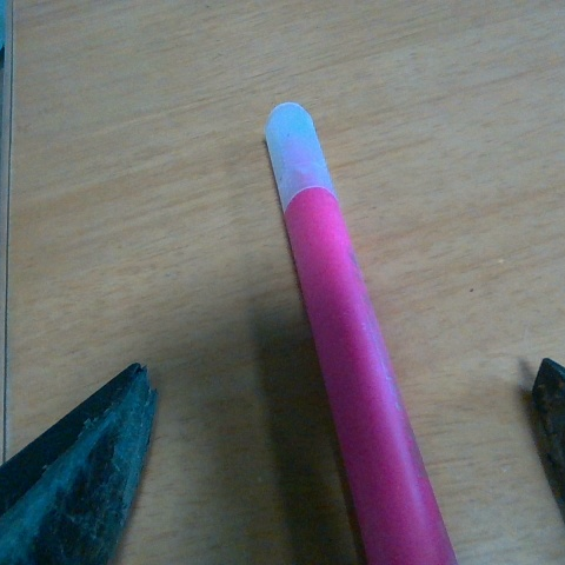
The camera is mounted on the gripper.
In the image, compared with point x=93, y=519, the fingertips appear higher.
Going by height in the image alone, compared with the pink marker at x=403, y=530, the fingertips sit higher.
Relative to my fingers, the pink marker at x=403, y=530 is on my right.
